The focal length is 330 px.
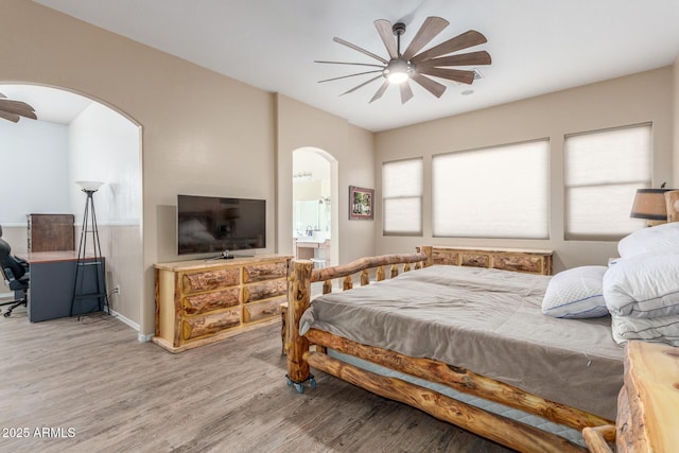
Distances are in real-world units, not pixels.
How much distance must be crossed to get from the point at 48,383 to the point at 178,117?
271cm

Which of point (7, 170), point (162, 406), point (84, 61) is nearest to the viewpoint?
point (162, 406)

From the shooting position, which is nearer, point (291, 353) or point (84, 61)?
point (291, 353)

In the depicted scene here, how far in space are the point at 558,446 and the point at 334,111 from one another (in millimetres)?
4980

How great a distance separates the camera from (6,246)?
4184 millimetres

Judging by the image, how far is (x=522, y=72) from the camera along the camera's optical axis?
3926 millimetres

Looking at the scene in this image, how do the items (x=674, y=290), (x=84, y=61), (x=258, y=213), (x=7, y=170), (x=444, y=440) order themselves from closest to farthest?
(x=674, y=290) < (x=444, y=440) < (x=84, y=61) < (x=258, y=213) < (x=7, y=170)

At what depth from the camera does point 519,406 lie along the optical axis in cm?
148

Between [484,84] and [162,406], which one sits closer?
[162,406]

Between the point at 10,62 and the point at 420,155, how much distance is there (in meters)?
5.23

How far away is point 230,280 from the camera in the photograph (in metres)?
3.55

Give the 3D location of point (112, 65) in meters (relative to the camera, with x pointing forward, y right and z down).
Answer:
(3.14, -2.19, -1.56)

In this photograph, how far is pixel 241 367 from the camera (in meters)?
2.82

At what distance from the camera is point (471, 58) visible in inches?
105

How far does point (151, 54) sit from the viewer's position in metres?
3.40

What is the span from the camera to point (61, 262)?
4.25 meters

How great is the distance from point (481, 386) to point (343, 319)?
0.89 m

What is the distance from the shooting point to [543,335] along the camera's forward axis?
4.94ft

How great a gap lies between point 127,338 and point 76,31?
9.90 ft

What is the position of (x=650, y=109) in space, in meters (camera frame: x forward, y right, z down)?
(3.88, 3.71, -1.39)

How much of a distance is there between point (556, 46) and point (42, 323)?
6.68 meters

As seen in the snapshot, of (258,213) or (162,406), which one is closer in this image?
(162,406)

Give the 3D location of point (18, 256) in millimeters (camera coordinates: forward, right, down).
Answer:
(4895, -4829, 447)
